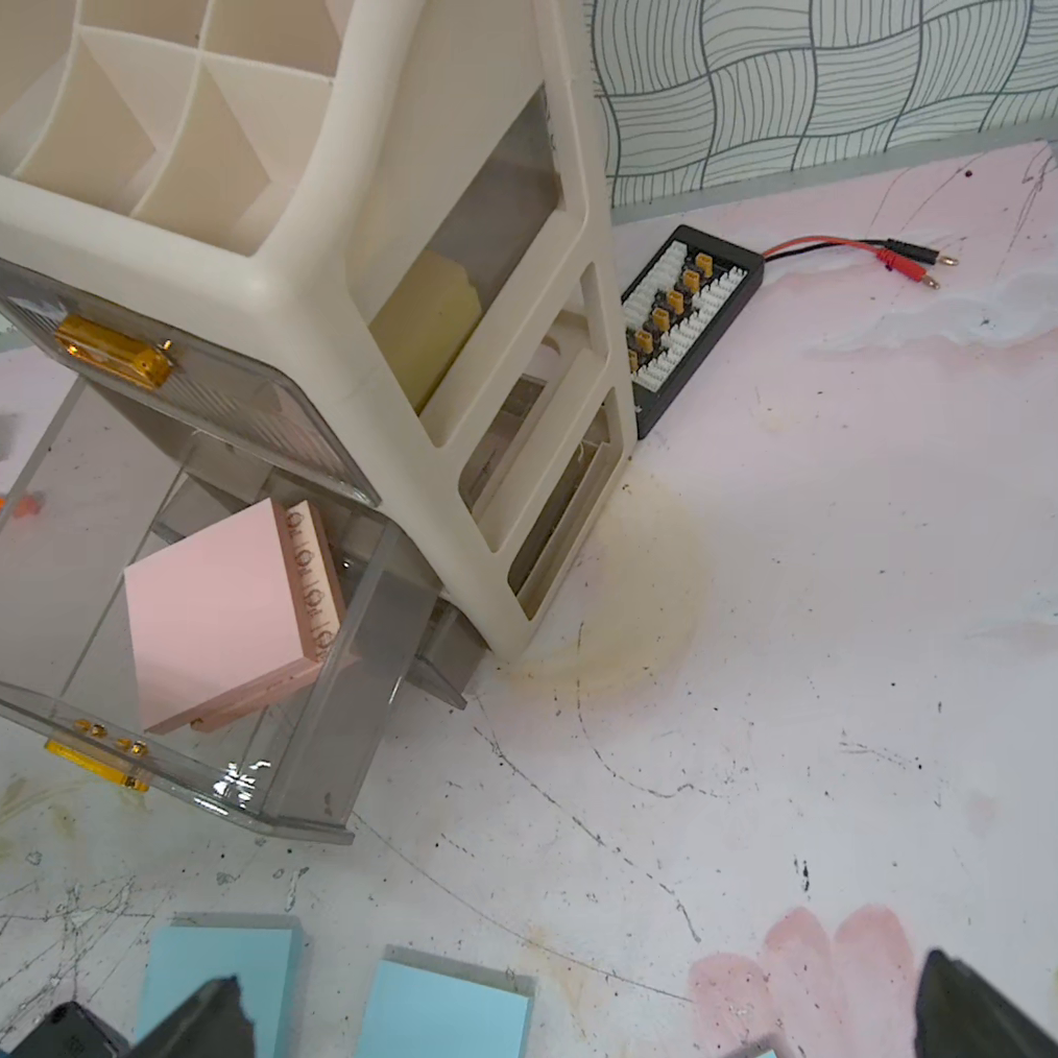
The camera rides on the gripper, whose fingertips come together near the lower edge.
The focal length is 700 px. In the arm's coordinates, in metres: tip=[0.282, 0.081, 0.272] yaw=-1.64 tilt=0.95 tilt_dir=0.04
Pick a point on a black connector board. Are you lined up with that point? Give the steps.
Black connector board: pixel (695, 284)
Spot straight below the gripper: (668, 1006)
Gap right in the picture ≈ 0.040 m
Gap up in the picture ≈ 0.390 m
Picture right, in the arm's axes = (cos(yaw), sin(yaw)) = (cos(-1.64), sin(-1.64)) = (-0.069, -0.998)
Picture up, in the arm's axes = (-sin(yaw), cos(yaw)) = (0.998, -0.069)
Move = gap right × picture right + gap up × picture up = 0.040 × (-0.069, -0.998) + 0.390 × (0.998, -0.069) = (0.386, -0.067) m
Target = tip + move = (0.282, 0.081) + (0.386, -0.067) = (0.668, 0.014) m
Length of the move = √(0.386² + (-0.067)²) = 0.392 m
Lined up (within 0.02 m)? 0.392 ≥ 0.02, so no
